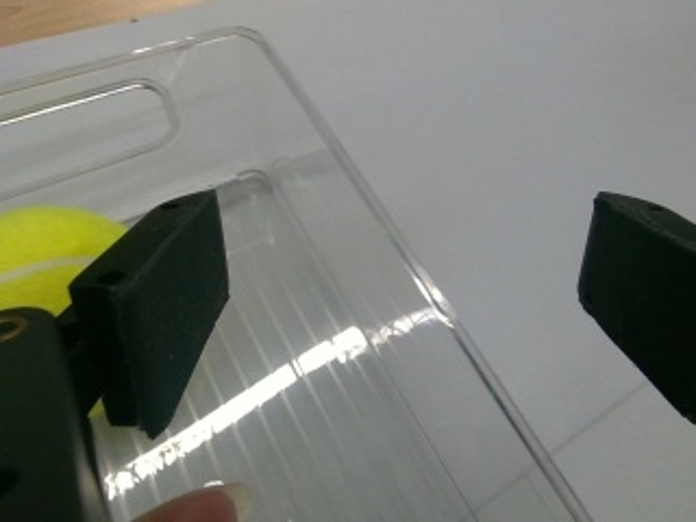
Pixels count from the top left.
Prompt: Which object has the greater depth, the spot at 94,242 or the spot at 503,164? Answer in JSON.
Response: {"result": "spot at 503,164"}

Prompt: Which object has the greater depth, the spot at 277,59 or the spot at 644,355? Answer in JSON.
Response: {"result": "spot at 277,59"}

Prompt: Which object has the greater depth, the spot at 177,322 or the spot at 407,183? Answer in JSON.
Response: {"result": "spot at 407,183"}

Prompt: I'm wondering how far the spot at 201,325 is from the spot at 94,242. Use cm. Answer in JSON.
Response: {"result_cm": 6.1}

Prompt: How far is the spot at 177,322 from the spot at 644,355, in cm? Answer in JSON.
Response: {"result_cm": 8.4}

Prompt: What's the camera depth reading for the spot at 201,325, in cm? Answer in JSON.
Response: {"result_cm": 9.3}

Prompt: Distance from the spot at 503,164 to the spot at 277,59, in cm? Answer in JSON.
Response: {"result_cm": 13.2}

